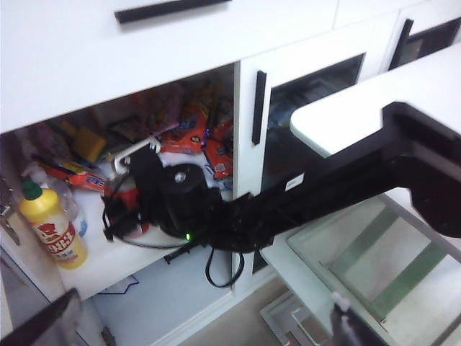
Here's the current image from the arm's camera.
The gripper's remaining advance to be level with the can at pixel column 130, row 197 is 35 cm.
The arm's lateral step to align the jaws with the can at pixel column 130, row 197 is 15 cm left.
